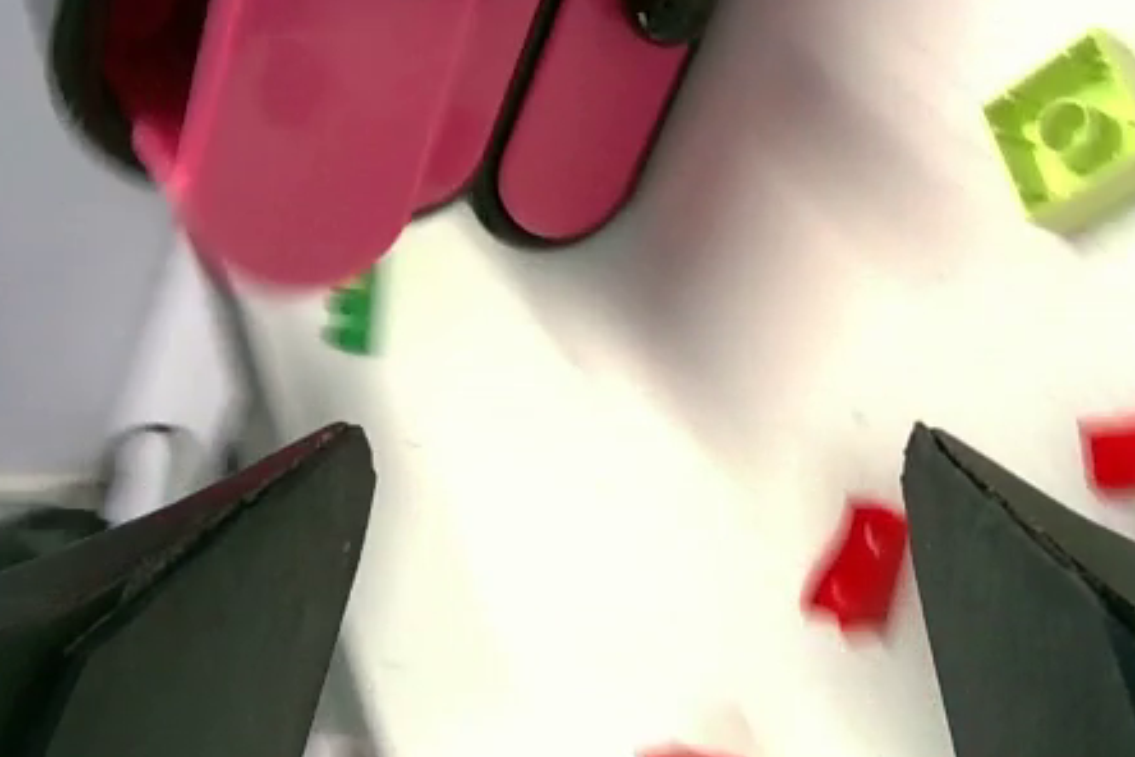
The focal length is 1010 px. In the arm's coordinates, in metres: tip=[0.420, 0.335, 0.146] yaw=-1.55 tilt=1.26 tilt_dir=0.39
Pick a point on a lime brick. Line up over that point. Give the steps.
Lime brick: at (1087, 134)
Going straight down, the gripper lands at: (1066, 487)
Error right in the image ≈ 0.025 m
Error up in the image ≈ 0.074 m
Image right, in the arm's axes = (cos(yaw), sin(yaw)) = (cos(-1.55), sin(-1.55)) = (0.021, -1.000)
Image up, in the arm's axes = (-sin(yaw), cos(yaw)) = (1.000, 0.021)
Move = error right × image right + error up × image up = 0.025 × (0.021, -1.000) + 0.074 × (1.000, 0.021) = (0.075, -0.023) m
Target = tip + move = (0.420, 0.335) + (0.075, -0.023) = (0.495, 0.312) m
Distance to move = √(0.075² + (-0.023)²) = 0.078 m
Lined up to begin with (within 0.02 m)? 0.078 ≥ 0.02, so no
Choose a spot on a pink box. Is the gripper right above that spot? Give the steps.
Pink box: at (320, 44)
Going straight down, the gripper lands at: (1066, 487)
Error right in the image ≈ -0.065 m
Error up in the image ≈ 0.082 m
Image right, in the arm's axes = (cos(yaw), sin(yaw)) = (cos(-1.55), sin(-1.55)) = (0.021, -1.000)
Image up, in the arm's axes = (-sin(yaw), cos(yaw)) = (1.000, 0.021)
Move = error right × image right + error up × image up = -0.065 × (0.021, -1.000) + 0.082 × (1.000, 0.021) = (0.081, 0.067) m
Target = tip + move = (0.420, 0.335) + (0.081, 0.067) = (0.501, 0.402) m
Distance to move = √(0.081² + 0.067²) = 0.105 m
Lined up (within 0.02 m)? 0.105 ≥ 0.02, so no
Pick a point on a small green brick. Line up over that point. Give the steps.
Small green brick: at (351, 313)
Going straight down, the gripper lands at: (1066, 487)
Error right in the image ≈ -0.390 m
Error up in the image ≈ 0.106 m
Image right, in the arm's axes = (cos(yaw), sin(yaw)) = (cos(-1.55), sin(-1.55)) = (0.021, -1.000)
Image up, in the arm's axes = (-sin(yaw), cos(yaw)) = (1.000, 0.021)
Move = error right × image right + error up × image up = -0.390 × (0.021, -1.000) + 0.106 × (1.000, 0.021) = (0.098, 0.392) m
Target = tip + move = (0.420, 0.335) + (0.098, 0.392) = (0.518, 0.727) m
Distance to move = √(0.098² + 0.392²) = 0.404 m
Lined up to begin with (within 0.02 m)? 0.404 ≥ 0.02, so no
